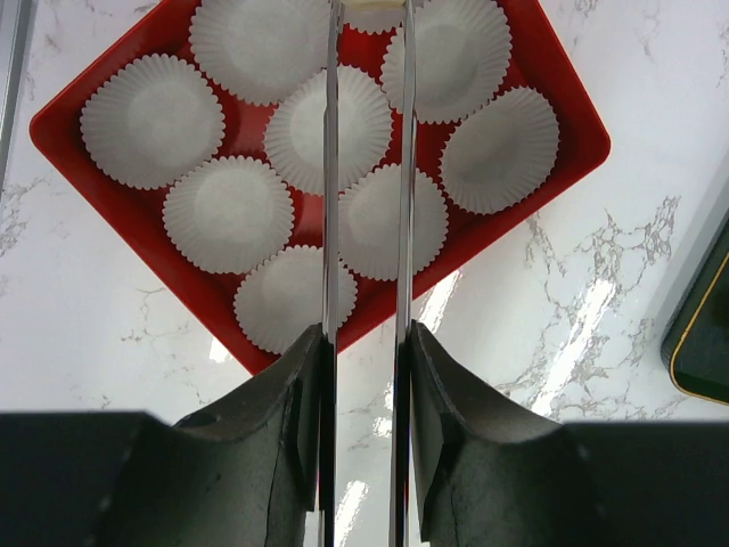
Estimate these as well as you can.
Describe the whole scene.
A gripper with two long, thin metallic fingers and dark mounts reaches over a red square tray of white fluted paper cups. The tray rests on a white surface with grey marble-like veining. Part of a dark object with a yellowish line along its edge is visible on the right.

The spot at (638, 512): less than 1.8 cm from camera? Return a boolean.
false

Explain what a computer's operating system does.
It manages the computer's hardware and lets other programs run on it.

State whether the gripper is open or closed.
Partly open, with a gap between the fingers.

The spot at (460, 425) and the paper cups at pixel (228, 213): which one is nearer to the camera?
spot at (460, 425)

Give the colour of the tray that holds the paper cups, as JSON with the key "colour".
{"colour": "red"}

